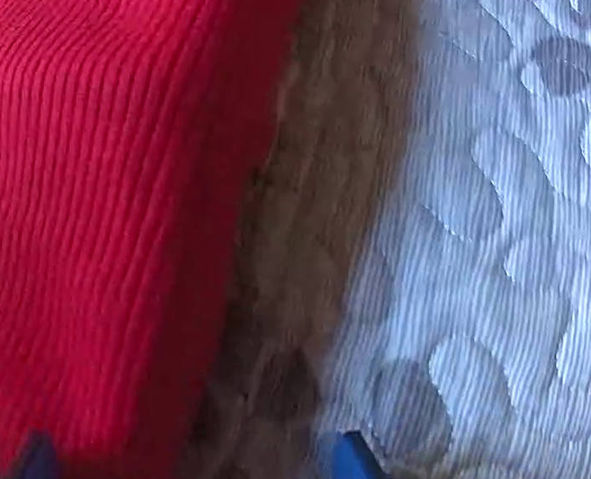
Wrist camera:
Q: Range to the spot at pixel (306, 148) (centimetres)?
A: 17.3 centimetres
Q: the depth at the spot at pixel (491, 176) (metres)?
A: 0.155 metres
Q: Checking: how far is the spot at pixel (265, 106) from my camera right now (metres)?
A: 0.149 metres
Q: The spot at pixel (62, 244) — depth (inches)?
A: 5.0 inches
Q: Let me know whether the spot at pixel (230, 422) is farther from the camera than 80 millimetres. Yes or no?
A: yes
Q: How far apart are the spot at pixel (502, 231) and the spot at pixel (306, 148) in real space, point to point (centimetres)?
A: 6.9 centimetres
